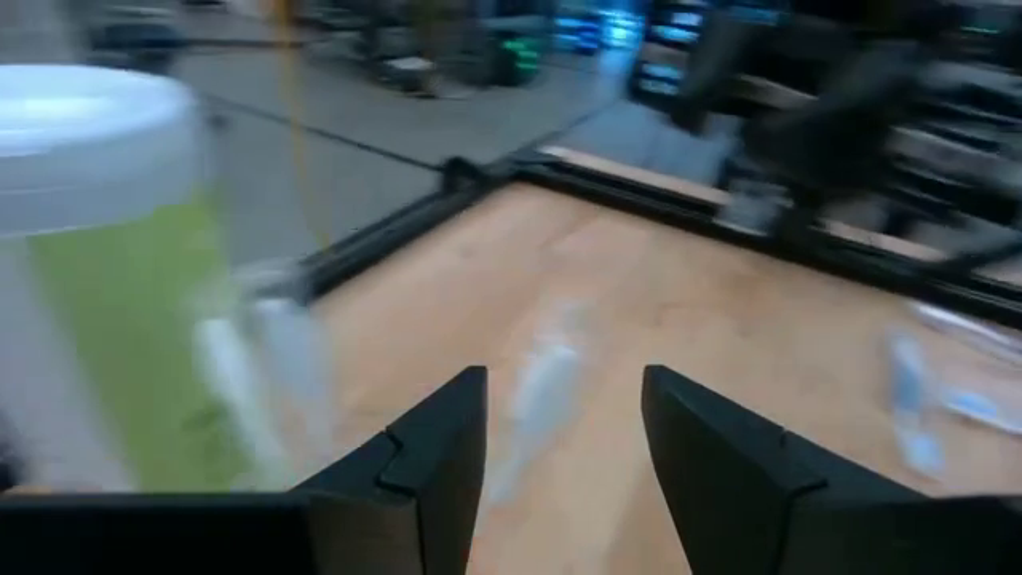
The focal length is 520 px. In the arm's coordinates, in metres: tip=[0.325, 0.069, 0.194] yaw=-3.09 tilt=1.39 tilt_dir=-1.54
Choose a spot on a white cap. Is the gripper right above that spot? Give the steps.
White cap: at (101, 154)
Spot straight below the gripper: below the image
Gap right in the image ≈ -0.154 m
Gap up in the image ≈ 0.088 m
Image right, in the arm's axes = (cos(yaw), sin(yaw)) = (cos(-3.09), sin(-3.09)) = (-0.999, -0.052)
Image up, in the arm's axes = (-sin(yaw), cos(yaw)) = (0.052, -0.999)
Move = gap right × image right + gap up × image up = -0.154 × (-0.999, -0.052) + 0.088 × (0.052, -0.999) = (0.158, -0.080) m
New position = tip + move = (0.325, 0.069) + (0.158, -0.080) = (0.483, -0.011) m
Distance to move = √(0.158² + (-0.080)²) = 0.177 m
Lined up (within 0.02 m)? 0.177 ≥ 0.02, so no
